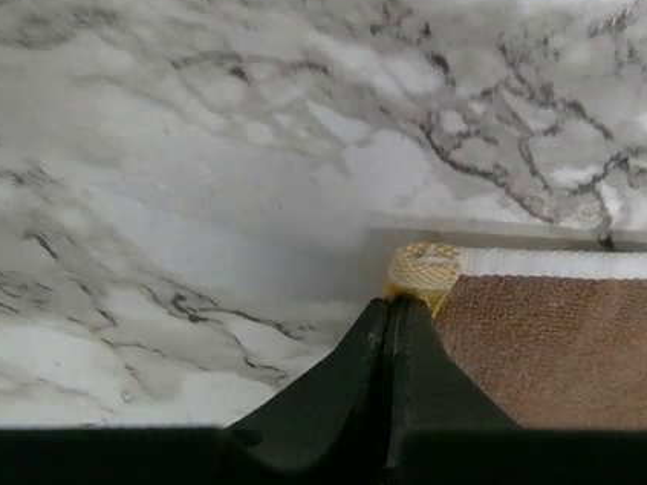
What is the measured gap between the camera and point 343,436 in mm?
75

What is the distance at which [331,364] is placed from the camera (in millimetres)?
104

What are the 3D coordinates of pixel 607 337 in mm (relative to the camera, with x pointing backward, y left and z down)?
(-162, -73, 24)

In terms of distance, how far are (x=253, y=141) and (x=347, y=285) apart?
4.0cm

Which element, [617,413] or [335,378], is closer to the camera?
[335,378]

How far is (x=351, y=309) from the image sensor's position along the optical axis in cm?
16.0

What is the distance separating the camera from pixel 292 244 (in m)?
0.15

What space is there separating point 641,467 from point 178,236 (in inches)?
5.15

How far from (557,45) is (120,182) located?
96 millimetres

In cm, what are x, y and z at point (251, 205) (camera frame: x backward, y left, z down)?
(-14.8, 1.5, -0.8)

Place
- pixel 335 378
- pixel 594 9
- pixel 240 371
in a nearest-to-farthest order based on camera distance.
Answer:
1. pixel 335 378
2. pixel 594 9
3. pixel 240 371

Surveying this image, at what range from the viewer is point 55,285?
15.8 cm

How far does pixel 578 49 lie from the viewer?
0.428ft

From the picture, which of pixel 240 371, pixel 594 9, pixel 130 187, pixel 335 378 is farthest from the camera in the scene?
pixel 240 371

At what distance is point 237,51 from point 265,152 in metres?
0.02

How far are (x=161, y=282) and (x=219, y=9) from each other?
0.204ft

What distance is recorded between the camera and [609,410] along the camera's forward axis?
0.17 meters

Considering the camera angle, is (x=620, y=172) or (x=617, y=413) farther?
(x=617, y=413)

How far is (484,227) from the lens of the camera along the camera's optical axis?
149mm

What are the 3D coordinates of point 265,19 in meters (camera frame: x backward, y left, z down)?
(-0.131, 0.011, -0.043)

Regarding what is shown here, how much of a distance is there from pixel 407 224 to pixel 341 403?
2.72 inches

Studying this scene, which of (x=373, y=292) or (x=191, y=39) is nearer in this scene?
(x=191, y=39)

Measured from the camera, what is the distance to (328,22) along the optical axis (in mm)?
130
